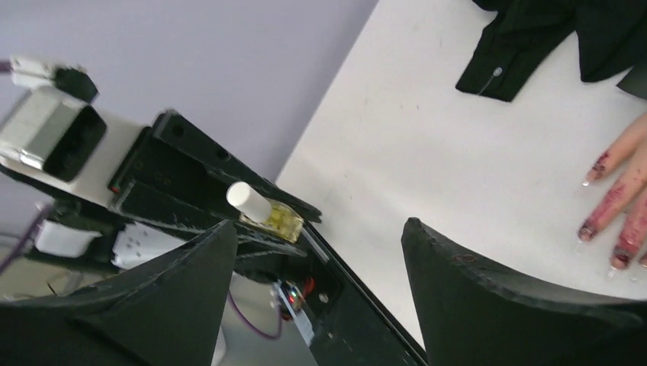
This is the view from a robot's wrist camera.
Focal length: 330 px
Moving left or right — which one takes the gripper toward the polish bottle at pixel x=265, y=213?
left

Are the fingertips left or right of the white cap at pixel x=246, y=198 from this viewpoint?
right

